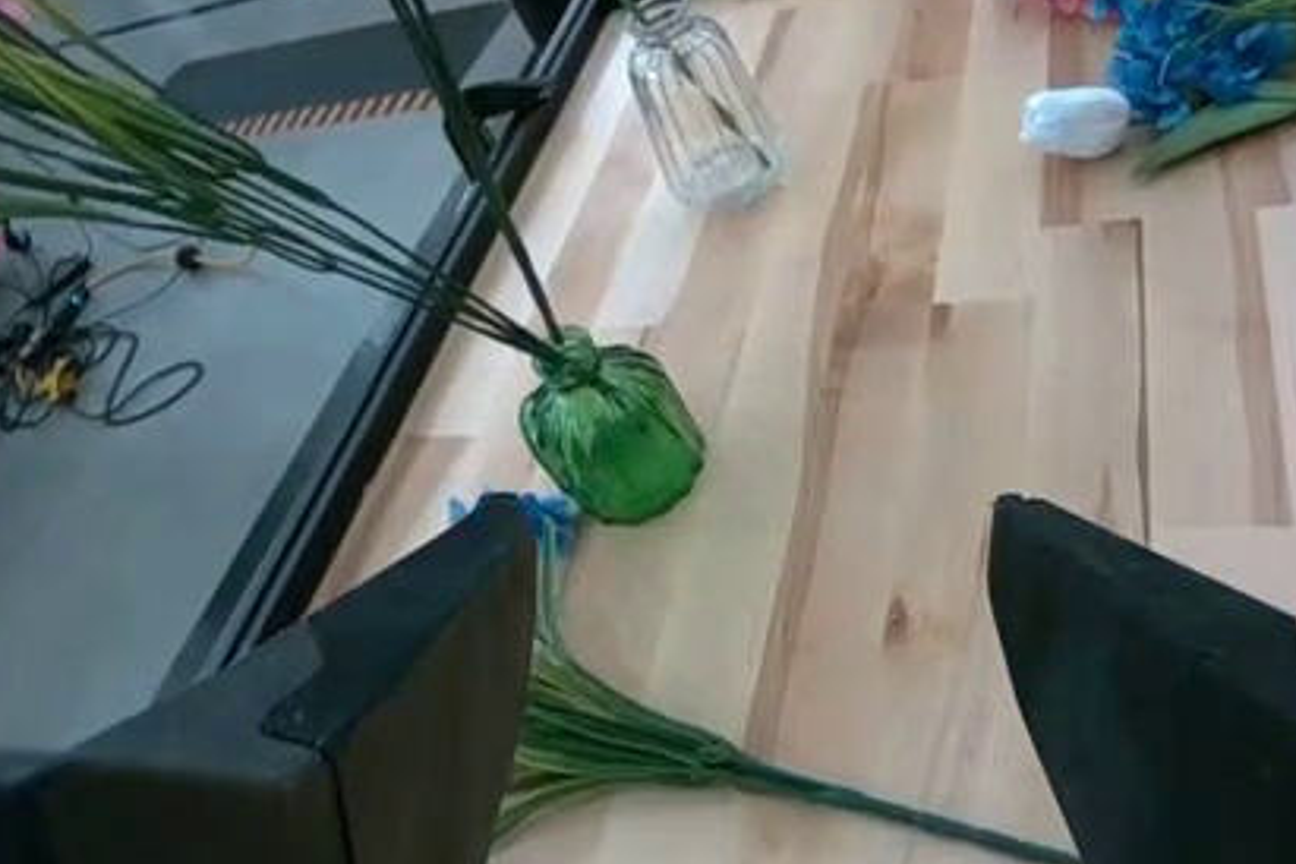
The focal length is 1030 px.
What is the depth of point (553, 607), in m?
0.428
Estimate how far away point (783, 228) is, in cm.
53.2
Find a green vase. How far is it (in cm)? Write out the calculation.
Position in the image: (607, 424)
Edge pixels: (543, 360), (679, 496)
Size in the image = √((679 − 543)² + (496 − 360)²) = 192 px
Physical size ≈ 8.3 cm
Distance = focal length × physical size ÷ size in the image = 1030 × 8.3 ÷ 192 = 44.5 cm
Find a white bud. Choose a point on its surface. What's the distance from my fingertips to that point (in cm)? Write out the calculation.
Where the fingertips would meet: at (769, 538), depth ≈ 11.0 cm
White bud: at (1076, 118), depth ≈ 46.7 cm
Ahead = object depth − fingertip depth = 46.7 − 11.0 = 35.7 cm
Right of the fingertips ≈ 17.4 cm
Down from the fingertips ≈ -13.0 cm
Distance = √(ahead² + right² + down²) = √(35.7² + 17.4² + (-13.0)²) = 41.8 cm
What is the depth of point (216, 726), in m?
0.060
